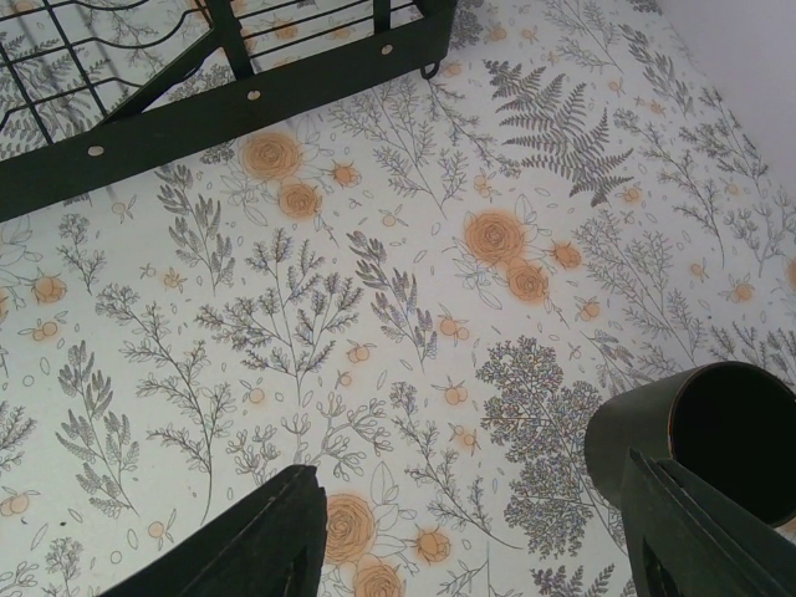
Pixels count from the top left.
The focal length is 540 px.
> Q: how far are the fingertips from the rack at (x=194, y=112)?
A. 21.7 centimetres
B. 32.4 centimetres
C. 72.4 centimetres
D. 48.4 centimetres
B
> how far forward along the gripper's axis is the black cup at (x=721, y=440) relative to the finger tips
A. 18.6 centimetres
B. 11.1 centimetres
A
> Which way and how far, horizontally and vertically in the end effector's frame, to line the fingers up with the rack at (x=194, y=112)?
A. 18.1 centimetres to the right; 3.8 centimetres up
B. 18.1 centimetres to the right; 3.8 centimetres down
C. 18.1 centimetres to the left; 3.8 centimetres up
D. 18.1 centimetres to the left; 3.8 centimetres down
C
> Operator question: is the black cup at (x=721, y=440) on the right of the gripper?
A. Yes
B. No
A
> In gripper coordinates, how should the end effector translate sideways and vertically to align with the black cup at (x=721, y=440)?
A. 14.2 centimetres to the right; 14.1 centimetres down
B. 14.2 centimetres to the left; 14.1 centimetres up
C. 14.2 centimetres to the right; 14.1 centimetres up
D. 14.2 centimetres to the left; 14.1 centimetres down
A
